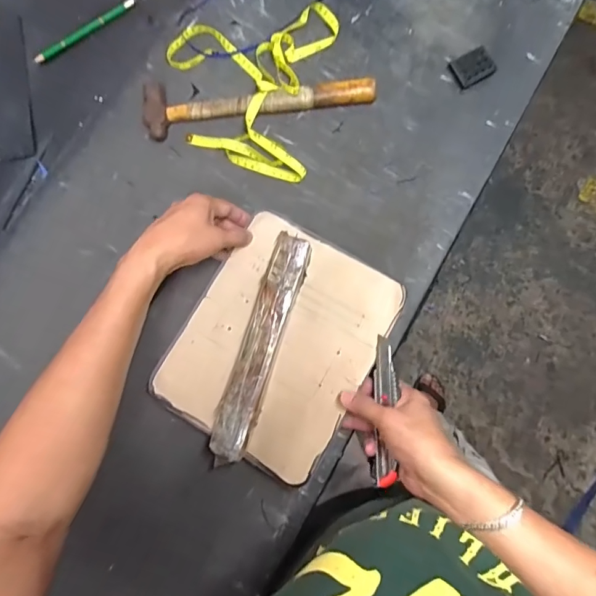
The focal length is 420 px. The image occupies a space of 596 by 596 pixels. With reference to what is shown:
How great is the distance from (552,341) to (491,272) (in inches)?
12.36

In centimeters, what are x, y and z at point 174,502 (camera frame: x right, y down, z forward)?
(-14.4, 23.9, 52.3)

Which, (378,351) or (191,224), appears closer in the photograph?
(191,224)

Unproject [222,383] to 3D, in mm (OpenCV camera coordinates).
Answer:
(-89, 101, 518)

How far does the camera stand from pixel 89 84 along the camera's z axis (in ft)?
1.94

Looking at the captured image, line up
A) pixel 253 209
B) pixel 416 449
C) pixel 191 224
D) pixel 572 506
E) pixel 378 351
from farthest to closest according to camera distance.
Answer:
pixel 572 506 > pixel 253 209 > pixel 378 351 > pixel 191 224 > pixel 416 449

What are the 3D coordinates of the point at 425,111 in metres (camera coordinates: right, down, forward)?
(0.176, -0.257, 0.559)

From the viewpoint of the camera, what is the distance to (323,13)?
0.57 metres

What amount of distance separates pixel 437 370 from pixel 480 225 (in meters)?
0.52

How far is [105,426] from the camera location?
1.258 ft

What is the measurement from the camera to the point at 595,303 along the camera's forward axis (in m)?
1.45

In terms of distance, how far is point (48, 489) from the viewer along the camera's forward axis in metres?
0.34

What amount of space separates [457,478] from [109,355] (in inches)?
12.98

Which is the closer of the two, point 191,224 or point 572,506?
point 191,224

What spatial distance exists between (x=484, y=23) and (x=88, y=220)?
0.61 m

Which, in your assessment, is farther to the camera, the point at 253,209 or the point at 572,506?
the point at 572,506

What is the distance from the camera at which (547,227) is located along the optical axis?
1.44 m

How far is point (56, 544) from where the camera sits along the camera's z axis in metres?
0.36

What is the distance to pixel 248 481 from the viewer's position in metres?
0.52

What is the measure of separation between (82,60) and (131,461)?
0.55 metres

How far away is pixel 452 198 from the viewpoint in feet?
1.78

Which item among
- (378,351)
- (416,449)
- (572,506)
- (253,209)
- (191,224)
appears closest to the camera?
(416,449)

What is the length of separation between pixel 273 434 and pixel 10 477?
25.1 cm
